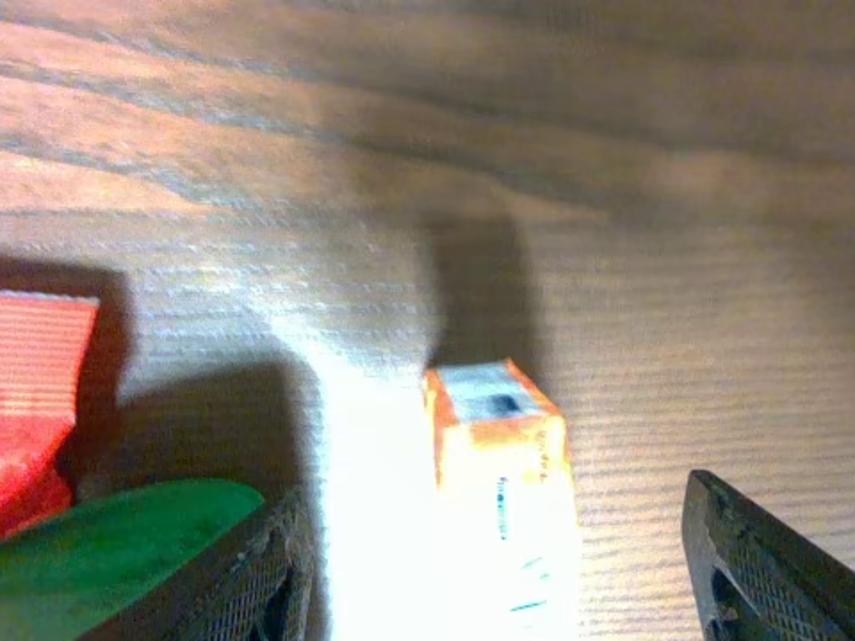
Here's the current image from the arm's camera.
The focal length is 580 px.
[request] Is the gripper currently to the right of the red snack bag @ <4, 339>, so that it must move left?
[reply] Yep
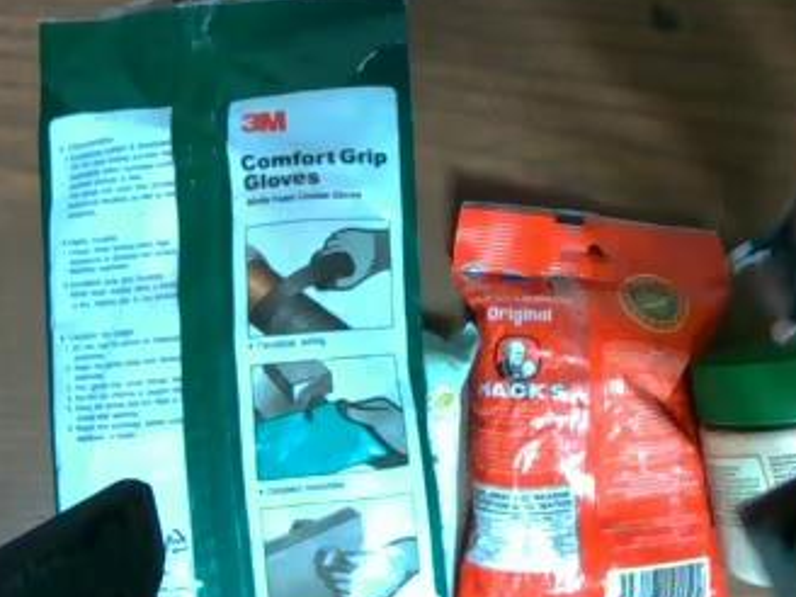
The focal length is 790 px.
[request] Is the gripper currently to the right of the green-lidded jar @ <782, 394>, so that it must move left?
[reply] Nope
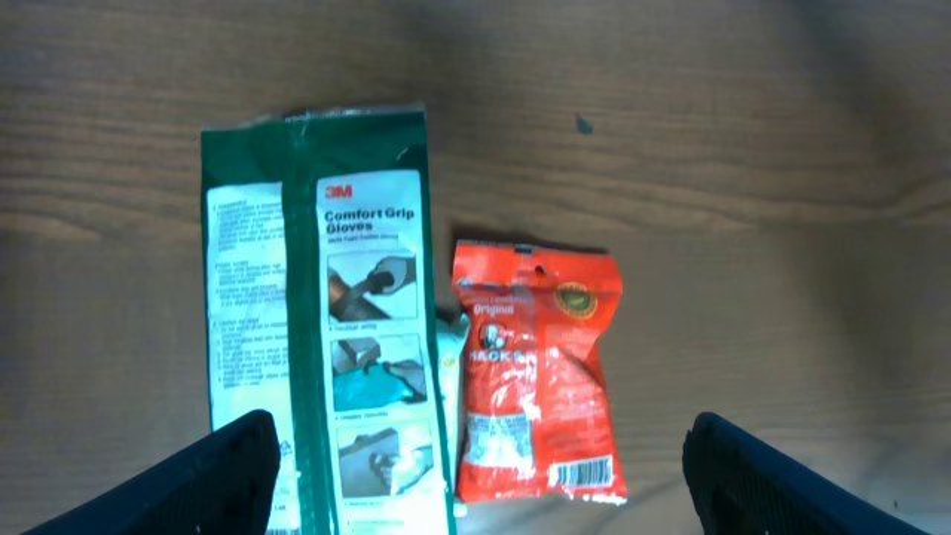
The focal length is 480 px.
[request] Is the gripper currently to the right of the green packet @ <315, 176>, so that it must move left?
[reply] Yep
